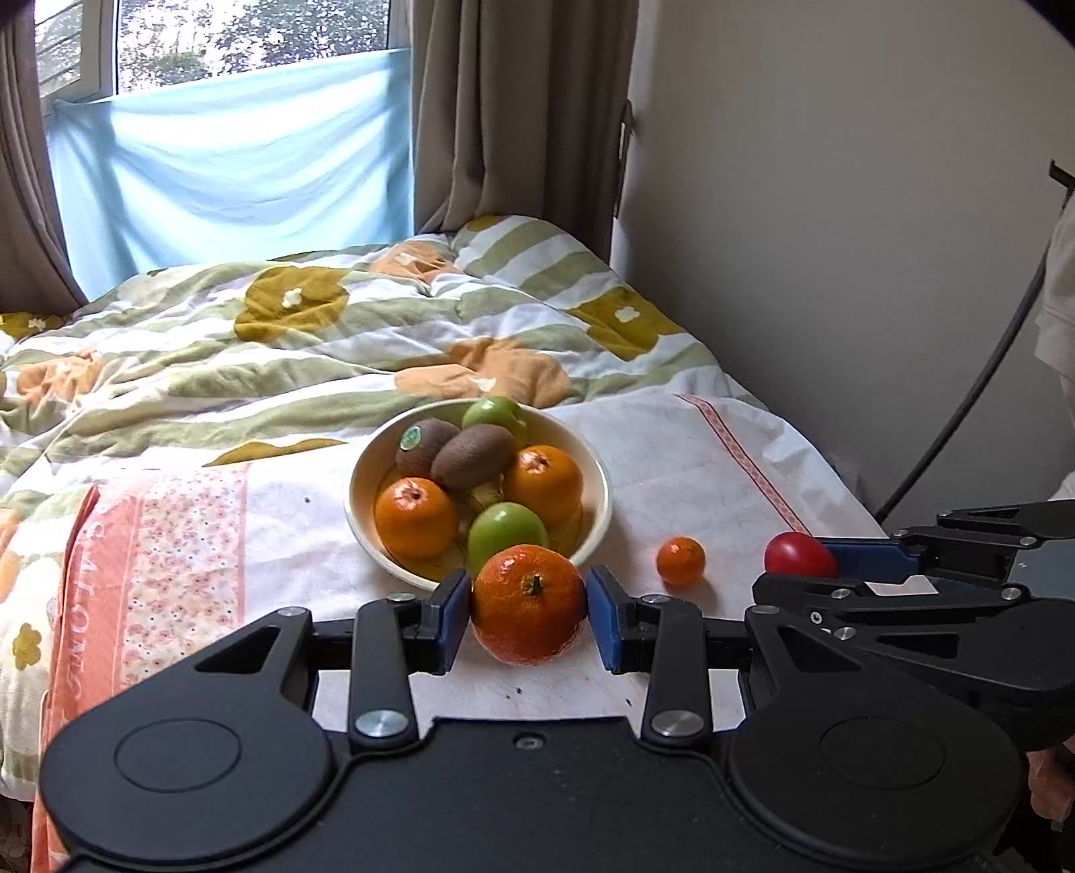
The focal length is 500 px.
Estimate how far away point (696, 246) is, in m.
1.120
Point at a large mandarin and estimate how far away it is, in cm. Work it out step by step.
Location: (529, 603)
Edge pixels: (529, 544), (529, 664)
Size in pixels = 664 - 544 = 120 px
True size ≈ 3.5 cm
Depth = focal length · true size / size in pixels = 500 · 3.5 / 120 = 14.6 cm
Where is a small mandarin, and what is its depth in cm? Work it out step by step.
Location: (680, 561)
Edge pixels: (658, 574), (705, 551)
Size in pixels = √((705 - 658)² + (574 - 551)²) = 52 px
True size ≈ 3.7 cm
Depth = focal length · true size / size in pixels = 500 · 3.7 / 52 = 35.6 cm
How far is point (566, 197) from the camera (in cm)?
133.8
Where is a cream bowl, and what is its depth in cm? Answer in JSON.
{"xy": [602, 501], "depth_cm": 36.5}
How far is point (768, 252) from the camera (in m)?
0.913
